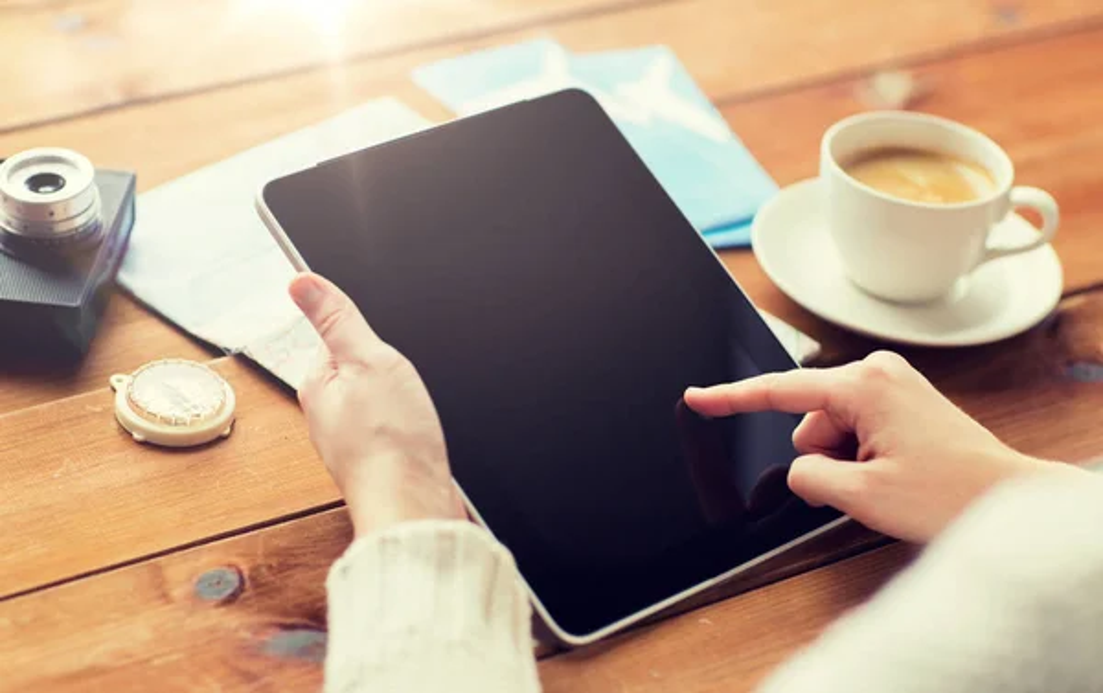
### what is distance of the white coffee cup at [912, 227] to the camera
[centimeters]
around 87.7 cm

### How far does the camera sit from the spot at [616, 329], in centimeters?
around 84.7 cm

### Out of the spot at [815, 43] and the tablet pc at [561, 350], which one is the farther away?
the spot at [815, 43]

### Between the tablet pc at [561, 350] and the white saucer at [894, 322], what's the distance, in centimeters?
around 16.8 cm

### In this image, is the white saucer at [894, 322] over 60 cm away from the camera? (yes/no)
yes

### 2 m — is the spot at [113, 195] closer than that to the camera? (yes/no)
yes

